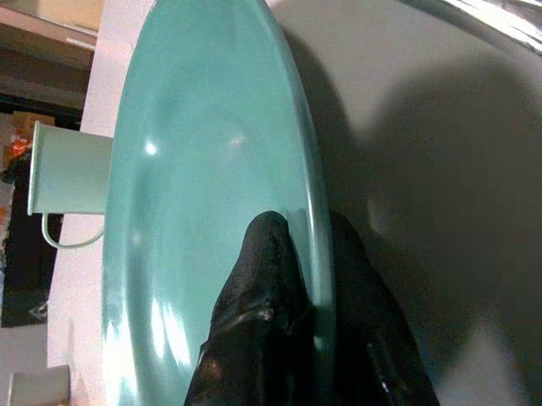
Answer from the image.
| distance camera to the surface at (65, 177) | 0.28 meters |
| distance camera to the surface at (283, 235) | 0.08 meters |
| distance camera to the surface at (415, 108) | 0.08 meters |
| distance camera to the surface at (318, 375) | 0.06 meters |
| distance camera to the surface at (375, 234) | 0.09 meters |
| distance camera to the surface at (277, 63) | 0.07 meters |
